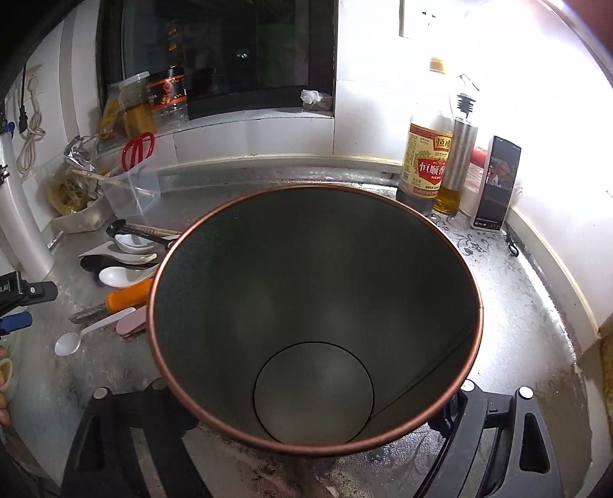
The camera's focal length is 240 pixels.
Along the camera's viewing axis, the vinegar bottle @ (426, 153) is twenty-six centimetres out.
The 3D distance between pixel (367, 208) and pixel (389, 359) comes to eight centimetres.
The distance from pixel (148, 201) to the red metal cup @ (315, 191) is forty-two centimetres.
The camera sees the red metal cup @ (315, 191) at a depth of eight centimetres.
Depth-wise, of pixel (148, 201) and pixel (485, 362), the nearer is pixel (485, 362).
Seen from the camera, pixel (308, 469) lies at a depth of twelve centimetres.
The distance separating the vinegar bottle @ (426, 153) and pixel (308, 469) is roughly thirty-five centimetres.
